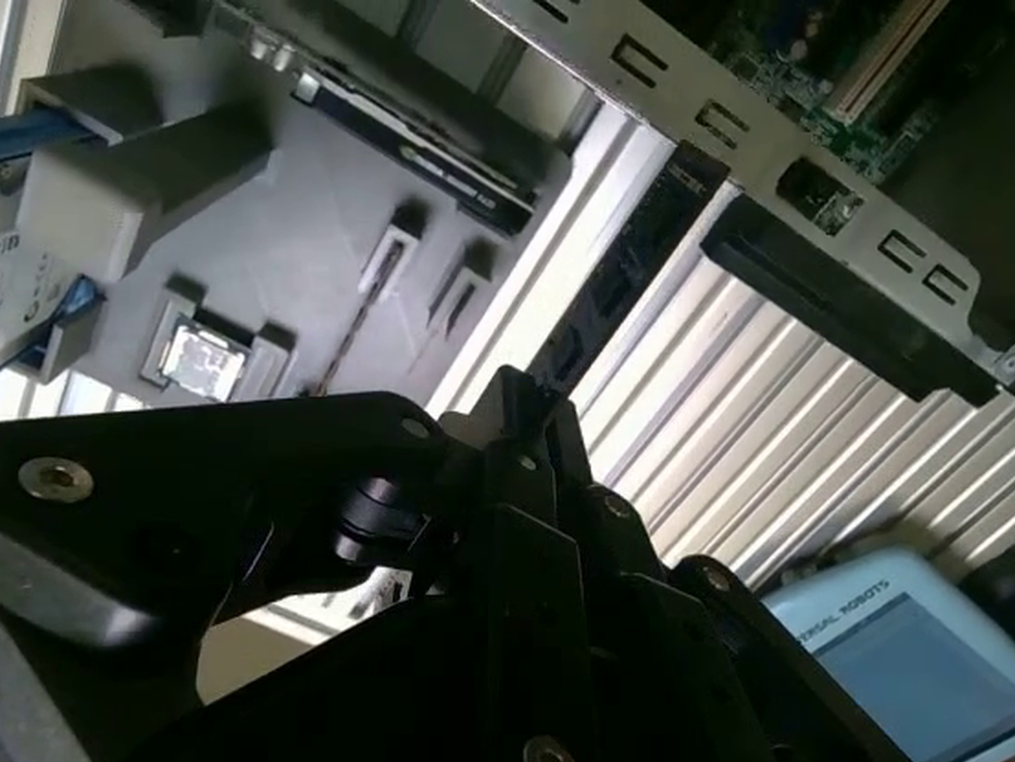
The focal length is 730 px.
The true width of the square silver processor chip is 4 cm.
